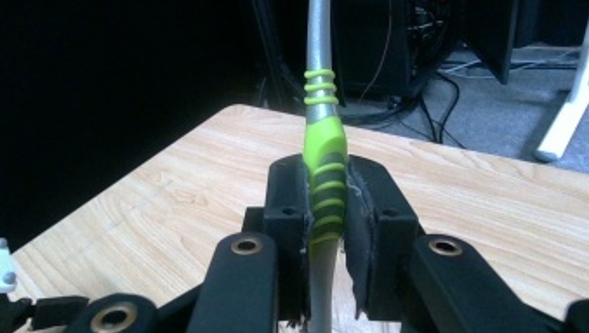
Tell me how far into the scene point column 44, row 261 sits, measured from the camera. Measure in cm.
40.6cm
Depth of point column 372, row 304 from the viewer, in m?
0.080m
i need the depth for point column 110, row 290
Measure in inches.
13.9in
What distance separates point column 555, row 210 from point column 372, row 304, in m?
0.311m
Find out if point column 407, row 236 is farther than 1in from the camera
yes
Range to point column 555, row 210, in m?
0.318m
